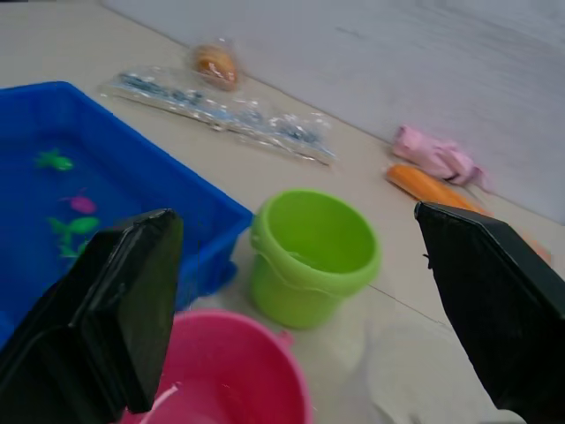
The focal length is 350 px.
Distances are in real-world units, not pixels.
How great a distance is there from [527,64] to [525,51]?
0.02 m

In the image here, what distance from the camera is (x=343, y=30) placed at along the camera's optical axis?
2.004 feet

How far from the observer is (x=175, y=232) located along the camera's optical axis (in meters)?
0.09

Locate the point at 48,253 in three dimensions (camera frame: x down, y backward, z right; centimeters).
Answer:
(3.7, -28.2, -19.3)

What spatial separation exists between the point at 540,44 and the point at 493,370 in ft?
2.08

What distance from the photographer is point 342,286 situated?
248mm

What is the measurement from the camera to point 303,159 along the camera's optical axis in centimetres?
53.8

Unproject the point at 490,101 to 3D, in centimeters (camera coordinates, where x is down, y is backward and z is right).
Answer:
(-18.3, -58.1, 35.2)

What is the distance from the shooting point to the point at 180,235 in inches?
3.86

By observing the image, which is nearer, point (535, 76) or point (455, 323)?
point (455, 323)

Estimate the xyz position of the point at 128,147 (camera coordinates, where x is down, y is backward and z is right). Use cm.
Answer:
(-6.3, -35.2, -15.8)

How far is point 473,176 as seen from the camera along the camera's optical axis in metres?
0.60

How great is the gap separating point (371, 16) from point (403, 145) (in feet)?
0.74

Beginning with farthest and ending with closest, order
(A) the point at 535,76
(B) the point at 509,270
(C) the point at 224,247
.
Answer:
(A) the point at 535,76
(C) the point at 224,247
(B) the point at 509,270

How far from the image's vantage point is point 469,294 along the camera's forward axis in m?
0.07

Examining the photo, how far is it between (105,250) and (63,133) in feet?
1.23

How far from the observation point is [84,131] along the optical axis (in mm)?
376

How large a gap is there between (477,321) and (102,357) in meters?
0.07

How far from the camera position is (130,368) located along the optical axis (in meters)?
0.06

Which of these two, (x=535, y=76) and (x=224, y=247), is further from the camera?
(x=535, y=76)

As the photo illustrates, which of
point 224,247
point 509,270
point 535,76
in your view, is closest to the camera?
point 509,270

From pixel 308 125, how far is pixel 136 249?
57.9cm

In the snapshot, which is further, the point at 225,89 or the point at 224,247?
the point at 225,89
